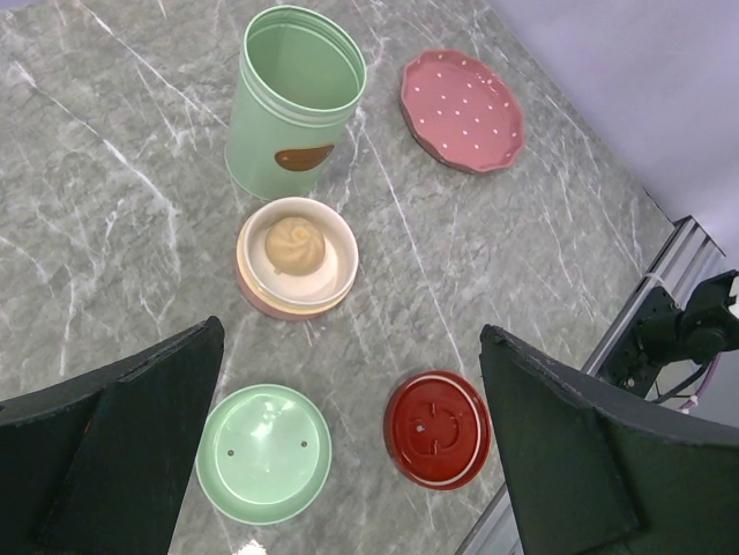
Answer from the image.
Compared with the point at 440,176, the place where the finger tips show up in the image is lower.
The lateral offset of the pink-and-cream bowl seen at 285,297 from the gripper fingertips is 75 millimeters left.
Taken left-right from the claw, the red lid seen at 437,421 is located 77 millimeters right.
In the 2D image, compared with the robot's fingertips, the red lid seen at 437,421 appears lower.
